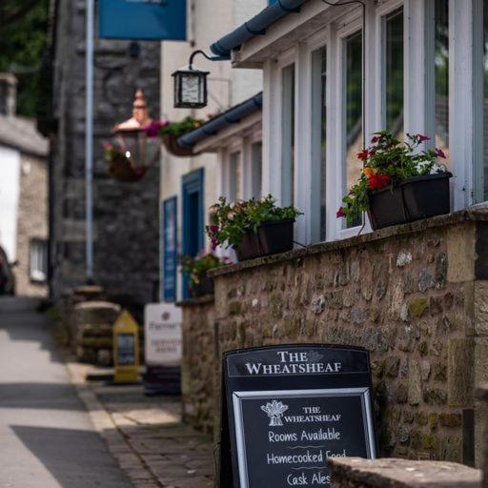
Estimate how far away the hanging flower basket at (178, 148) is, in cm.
1639.1
